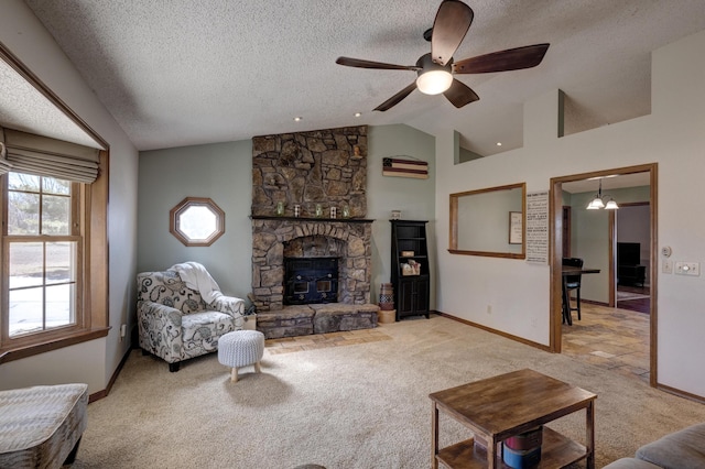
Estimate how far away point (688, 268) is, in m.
2.963
